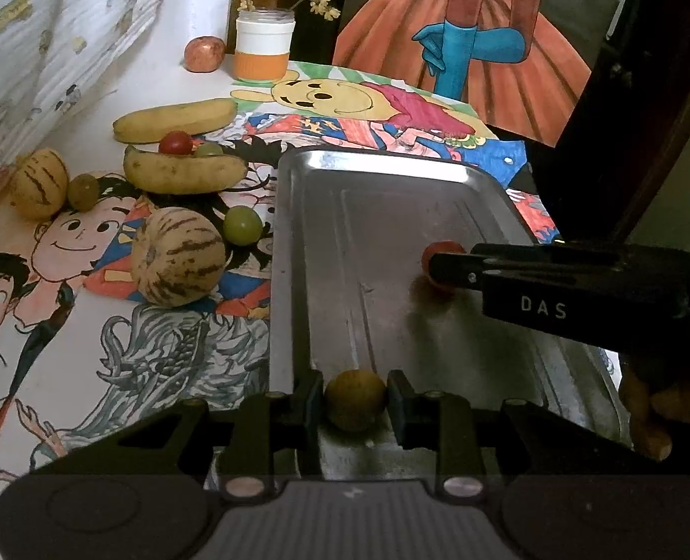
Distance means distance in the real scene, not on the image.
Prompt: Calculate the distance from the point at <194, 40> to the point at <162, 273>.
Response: 0.487 metres

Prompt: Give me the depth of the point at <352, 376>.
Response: 0.155 metres

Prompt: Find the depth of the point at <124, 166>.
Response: 0.250 metres

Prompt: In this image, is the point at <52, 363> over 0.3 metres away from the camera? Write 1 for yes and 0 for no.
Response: 0

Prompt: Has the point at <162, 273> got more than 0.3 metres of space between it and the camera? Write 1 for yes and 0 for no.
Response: 0

